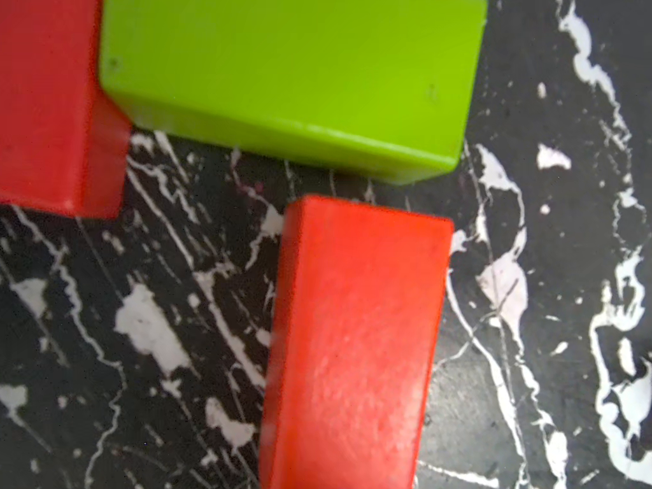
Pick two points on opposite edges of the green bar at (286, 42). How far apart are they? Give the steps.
True size ≈ 5.9 cm
Edge pixels: (103, 3), (472, 83)
Apparent size = √((472 - 103)² + (83 - 3)²) = 378 px
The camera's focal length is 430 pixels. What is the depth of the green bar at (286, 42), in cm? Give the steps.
Depth = focal length · true size / apparent size = 430 · 5.9 / 378 = 6.7 cm
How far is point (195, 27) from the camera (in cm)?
6.3
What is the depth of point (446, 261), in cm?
7.9
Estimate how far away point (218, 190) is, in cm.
9.4
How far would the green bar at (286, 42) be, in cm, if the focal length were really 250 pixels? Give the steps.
Depth = focal length · true size / apparent size = 250 · 5.9 / 378 = 3.9 cm
